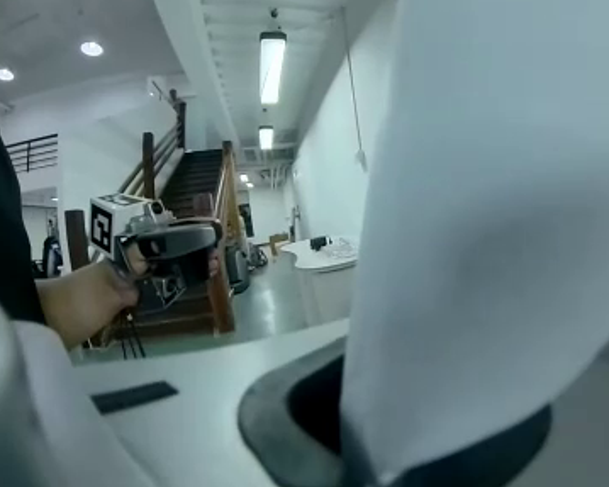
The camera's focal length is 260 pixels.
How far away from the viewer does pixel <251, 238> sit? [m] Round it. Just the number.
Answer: 4.44
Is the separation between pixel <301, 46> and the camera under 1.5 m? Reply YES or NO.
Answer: NO.
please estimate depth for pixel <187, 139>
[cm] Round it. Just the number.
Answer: 552
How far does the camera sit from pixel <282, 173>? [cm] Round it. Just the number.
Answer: 425
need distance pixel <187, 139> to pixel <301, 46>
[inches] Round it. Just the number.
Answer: 169
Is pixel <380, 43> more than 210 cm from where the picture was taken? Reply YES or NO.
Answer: NO.
